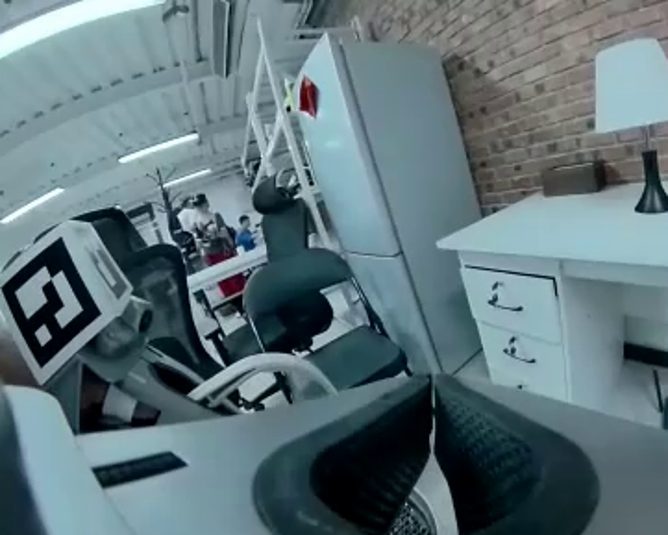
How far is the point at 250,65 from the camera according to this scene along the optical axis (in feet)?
8.64

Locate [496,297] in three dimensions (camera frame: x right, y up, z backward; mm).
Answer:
(406, -85, -625)

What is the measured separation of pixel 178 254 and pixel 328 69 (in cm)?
79.2

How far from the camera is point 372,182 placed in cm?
96.2

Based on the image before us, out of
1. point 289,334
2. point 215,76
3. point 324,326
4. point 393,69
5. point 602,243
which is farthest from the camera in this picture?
point 215,76

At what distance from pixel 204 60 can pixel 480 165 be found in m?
3.27

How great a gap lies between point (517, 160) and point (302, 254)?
100.4 centimetres

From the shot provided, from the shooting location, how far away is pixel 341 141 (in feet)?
3.30

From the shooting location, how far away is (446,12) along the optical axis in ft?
2.94

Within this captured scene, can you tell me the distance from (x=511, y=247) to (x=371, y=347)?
2.203 feet

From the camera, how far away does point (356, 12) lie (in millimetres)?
1454

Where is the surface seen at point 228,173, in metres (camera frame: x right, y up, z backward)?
(-2.014, 1.677, -5.184)

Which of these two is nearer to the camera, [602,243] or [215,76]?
[602,243]

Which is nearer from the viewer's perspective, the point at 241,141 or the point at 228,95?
the point at 228,95

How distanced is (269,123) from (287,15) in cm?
93.9

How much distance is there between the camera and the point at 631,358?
684 mm

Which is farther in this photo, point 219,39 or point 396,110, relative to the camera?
point 219,39

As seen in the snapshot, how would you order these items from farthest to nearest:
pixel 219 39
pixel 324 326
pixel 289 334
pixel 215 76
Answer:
pixel 215 76, pixel 219 39, pixel 324 326, pixel 289 334

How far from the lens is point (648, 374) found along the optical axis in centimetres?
59.0

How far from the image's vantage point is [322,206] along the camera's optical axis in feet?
4.94

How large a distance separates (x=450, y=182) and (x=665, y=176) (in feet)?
2.72

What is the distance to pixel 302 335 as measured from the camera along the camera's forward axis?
1.39m

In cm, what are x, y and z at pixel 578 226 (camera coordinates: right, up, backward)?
(53.4, 8.3, -45.4)
